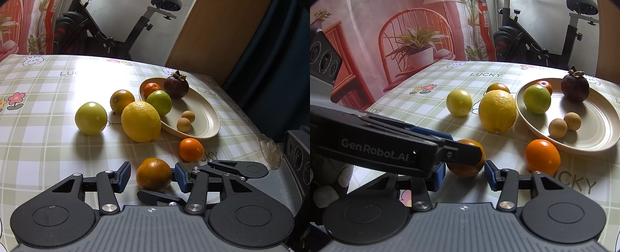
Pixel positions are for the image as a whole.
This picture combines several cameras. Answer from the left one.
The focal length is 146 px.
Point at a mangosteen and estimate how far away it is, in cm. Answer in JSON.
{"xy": [176, 86], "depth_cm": 31.3}
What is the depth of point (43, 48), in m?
0.665
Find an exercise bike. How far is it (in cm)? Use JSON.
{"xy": [100, 35], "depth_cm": 68.0}
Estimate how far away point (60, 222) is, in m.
0.044
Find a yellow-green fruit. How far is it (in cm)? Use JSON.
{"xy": [91, 118], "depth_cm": 17.6}
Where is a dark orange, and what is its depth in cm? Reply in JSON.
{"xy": [153, 172], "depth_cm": 15.2}
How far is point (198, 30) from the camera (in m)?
0.516
